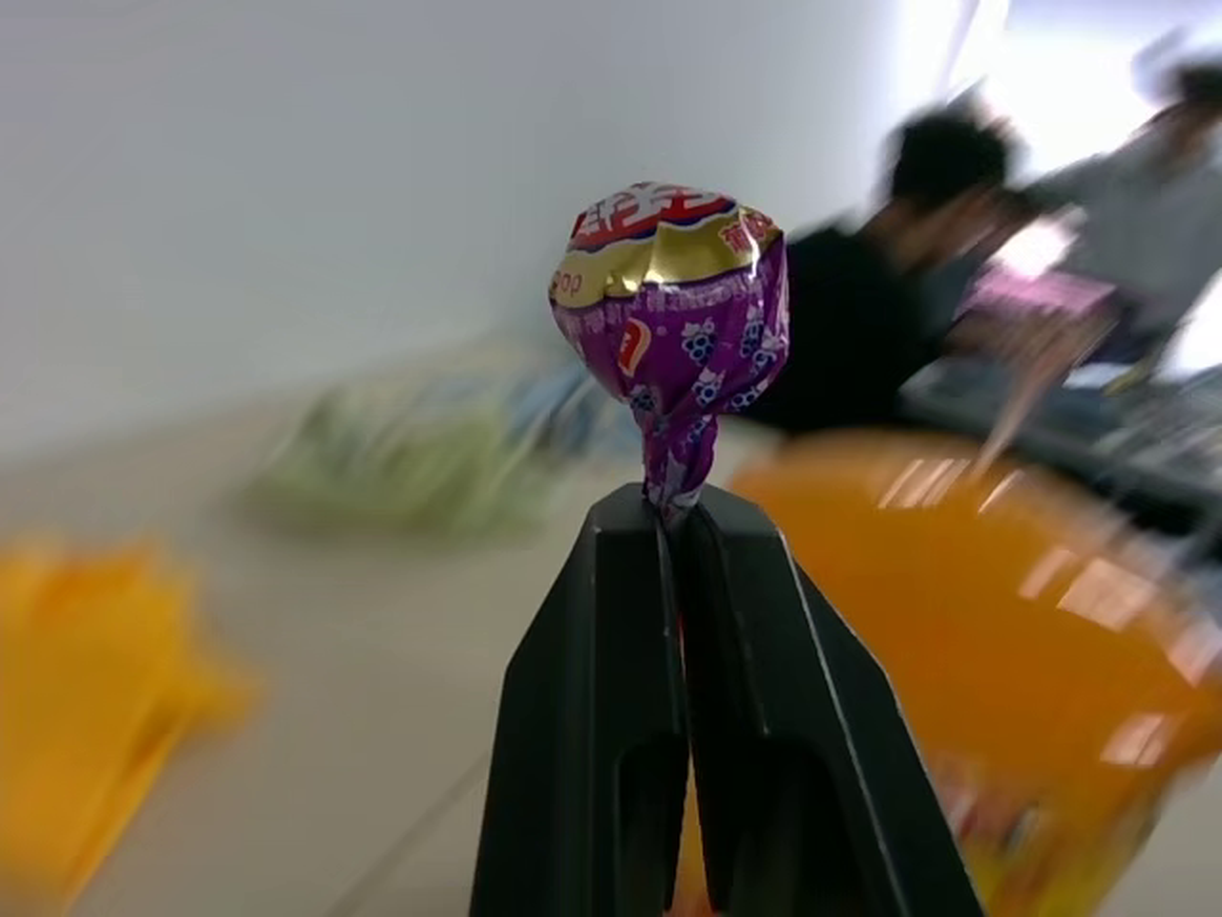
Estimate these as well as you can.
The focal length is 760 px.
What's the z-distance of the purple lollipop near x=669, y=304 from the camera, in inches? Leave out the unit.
3
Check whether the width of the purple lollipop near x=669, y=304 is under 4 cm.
Yep.
